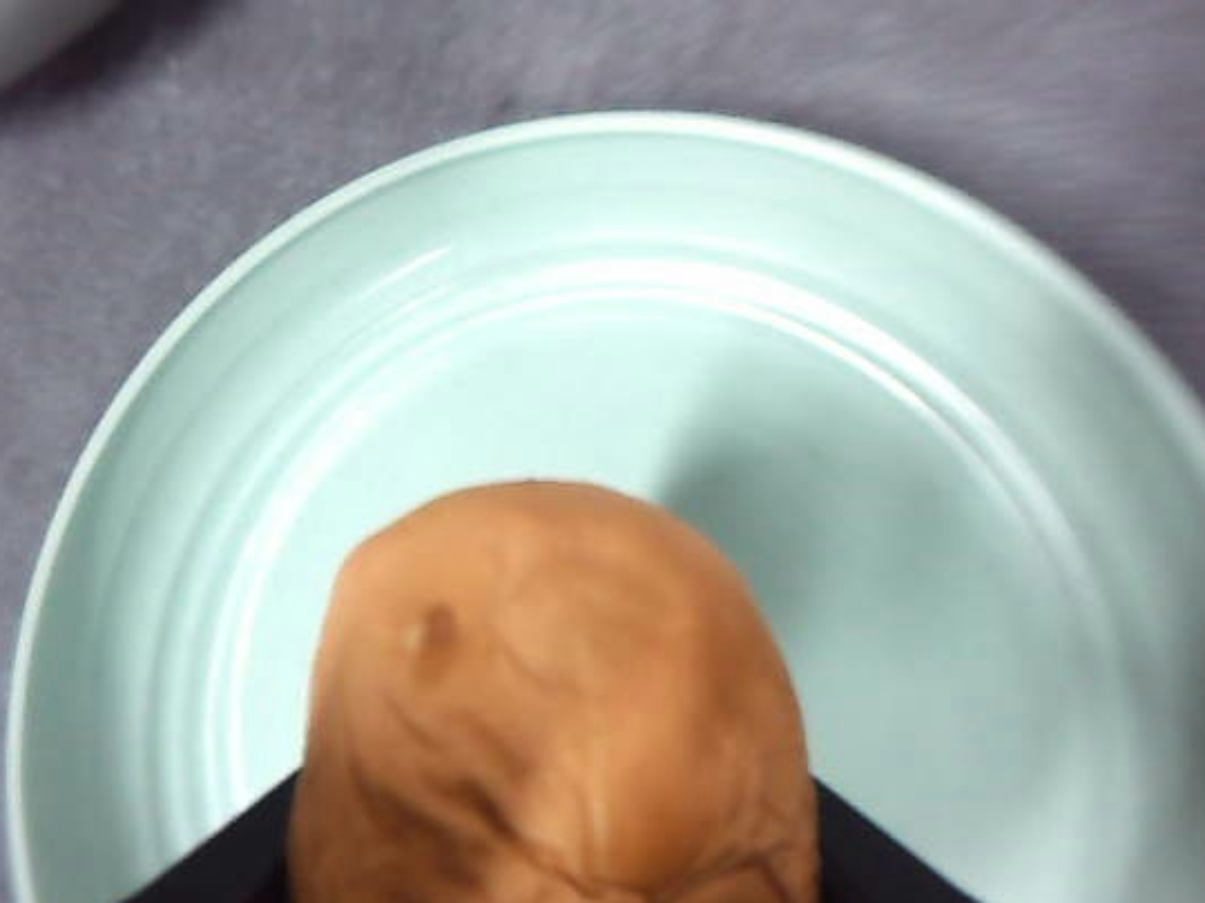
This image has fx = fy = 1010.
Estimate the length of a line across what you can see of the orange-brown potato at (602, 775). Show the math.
Actual size ≈ 4.7 cm
Edge pixels: (302, 775), (808, 775)
Size in pixels = 808 − 302 = 506 px
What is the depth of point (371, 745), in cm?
8.7
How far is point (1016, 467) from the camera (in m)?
0.155
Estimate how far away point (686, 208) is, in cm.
16.5
